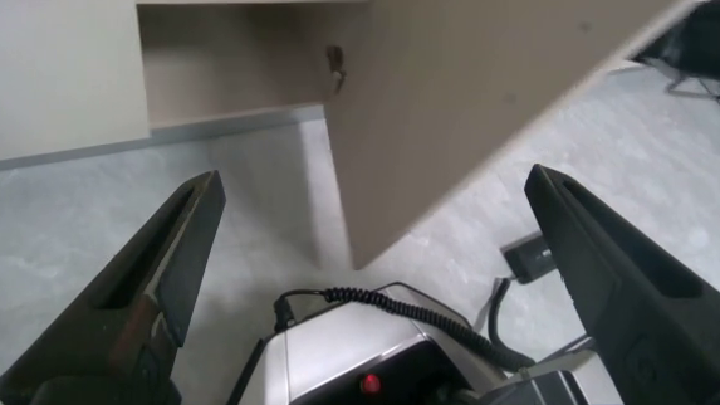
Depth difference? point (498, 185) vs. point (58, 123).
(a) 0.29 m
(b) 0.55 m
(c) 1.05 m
b
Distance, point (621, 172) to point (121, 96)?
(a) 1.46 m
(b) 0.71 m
a
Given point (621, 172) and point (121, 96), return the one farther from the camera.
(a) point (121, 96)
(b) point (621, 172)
b
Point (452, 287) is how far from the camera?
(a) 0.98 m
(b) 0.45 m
a
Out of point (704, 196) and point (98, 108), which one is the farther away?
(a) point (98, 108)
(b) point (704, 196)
b
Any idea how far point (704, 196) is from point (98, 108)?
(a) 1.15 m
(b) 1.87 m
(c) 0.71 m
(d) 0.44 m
b
